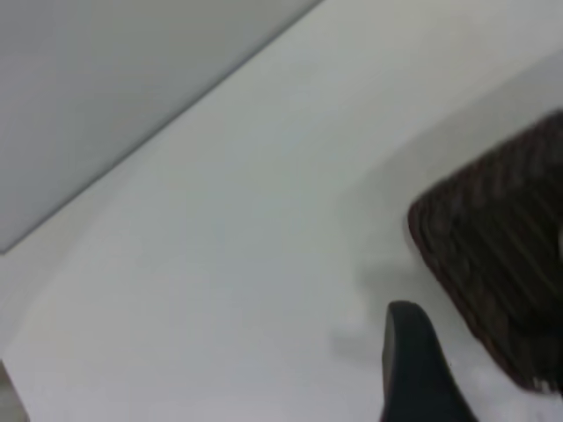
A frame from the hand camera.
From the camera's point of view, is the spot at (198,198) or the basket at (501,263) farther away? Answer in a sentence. It's the spot at (198,198).
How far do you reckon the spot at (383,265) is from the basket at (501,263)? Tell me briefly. ~11.5 centimetres
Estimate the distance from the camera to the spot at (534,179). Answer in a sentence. The spot at (534,179) sits about 51.0 centimetres away.
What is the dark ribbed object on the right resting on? It is resting on a plain, pale flat surface.
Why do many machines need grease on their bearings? Grease reduces friction and wear, so the bearings turn smoothly and last longer.
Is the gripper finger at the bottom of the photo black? Yes, the gripper finger at the bottom is black.
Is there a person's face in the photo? No, there is no face in the photo.
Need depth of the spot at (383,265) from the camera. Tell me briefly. About 56.6 centimetres from the camera.
